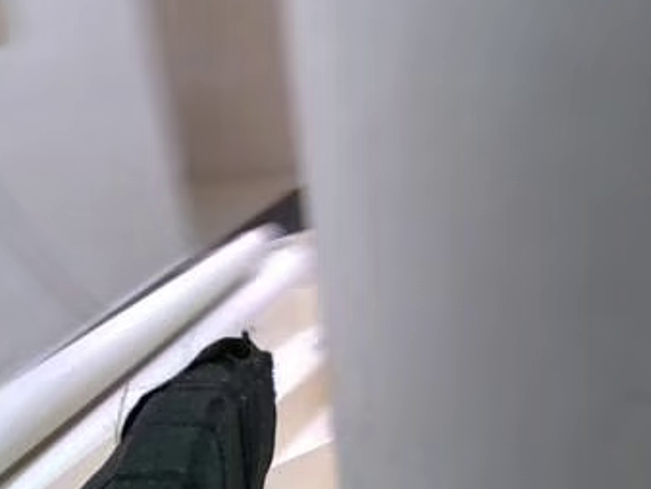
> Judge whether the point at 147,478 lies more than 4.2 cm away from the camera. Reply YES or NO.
YES
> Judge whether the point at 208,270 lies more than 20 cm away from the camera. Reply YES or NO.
YES
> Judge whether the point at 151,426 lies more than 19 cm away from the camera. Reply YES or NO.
NO
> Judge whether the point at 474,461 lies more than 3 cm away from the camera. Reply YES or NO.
YES
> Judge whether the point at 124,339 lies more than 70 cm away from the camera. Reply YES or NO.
NO
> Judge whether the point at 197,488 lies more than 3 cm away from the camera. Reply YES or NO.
YES
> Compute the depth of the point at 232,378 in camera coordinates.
Approximately 9.0 cm.
